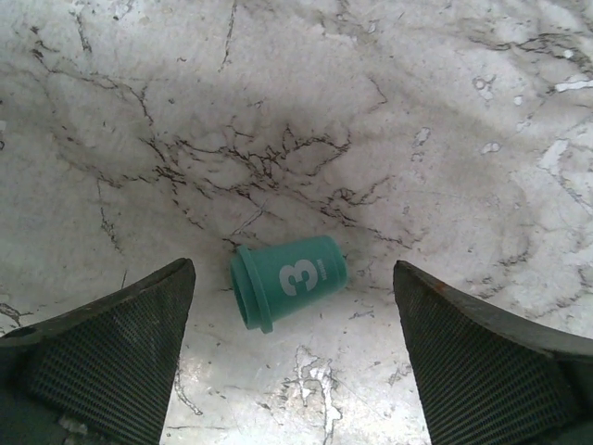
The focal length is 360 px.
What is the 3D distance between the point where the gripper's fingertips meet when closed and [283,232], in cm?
2.1

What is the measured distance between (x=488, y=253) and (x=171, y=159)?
0.15 m

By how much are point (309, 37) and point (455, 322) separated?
0.447 ft

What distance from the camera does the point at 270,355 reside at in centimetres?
16.6

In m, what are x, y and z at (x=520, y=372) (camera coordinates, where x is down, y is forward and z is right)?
(0.025, 0.061, 0.038)

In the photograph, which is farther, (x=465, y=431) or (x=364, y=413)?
(x=364, y=413)

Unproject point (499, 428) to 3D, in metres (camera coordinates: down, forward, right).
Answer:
(0.041, 0.071, 0.040)

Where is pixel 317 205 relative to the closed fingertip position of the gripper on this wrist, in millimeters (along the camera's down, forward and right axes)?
(-26, 16, 16)

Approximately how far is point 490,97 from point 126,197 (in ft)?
0.57

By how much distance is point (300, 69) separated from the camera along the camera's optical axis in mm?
164

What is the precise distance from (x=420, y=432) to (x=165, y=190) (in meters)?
0.17

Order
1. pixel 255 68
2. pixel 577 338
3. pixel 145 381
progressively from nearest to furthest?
pixel 577 338, pixel 145 381, pixel 255 68

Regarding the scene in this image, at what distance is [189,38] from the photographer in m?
0.16

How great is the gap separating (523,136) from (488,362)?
0.14 meters

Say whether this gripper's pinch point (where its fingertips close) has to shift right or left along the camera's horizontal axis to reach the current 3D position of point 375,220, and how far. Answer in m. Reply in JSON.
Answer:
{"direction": "right", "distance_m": 0.043}

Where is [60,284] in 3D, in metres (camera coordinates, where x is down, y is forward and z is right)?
(0.026, 0.158, -0.104)

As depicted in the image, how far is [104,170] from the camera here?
158mm

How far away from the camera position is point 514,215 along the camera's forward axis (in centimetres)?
17.3

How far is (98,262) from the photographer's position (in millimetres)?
159

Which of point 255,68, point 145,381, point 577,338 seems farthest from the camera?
point 255,68

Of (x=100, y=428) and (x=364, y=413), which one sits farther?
(x=364, y=413)

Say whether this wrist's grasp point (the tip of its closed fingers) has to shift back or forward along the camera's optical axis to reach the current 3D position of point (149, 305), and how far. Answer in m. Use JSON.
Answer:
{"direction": "back", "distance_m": 0.048}

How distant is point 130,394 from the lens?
0.296 feet

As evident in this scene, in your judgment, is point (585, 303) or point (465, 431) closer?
point (465, 431)

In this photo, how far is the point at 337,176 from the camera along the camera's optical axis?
166 mm

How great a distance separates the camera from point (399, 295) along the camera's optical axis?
5.34 inches

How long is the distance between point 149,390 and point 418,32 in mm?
180
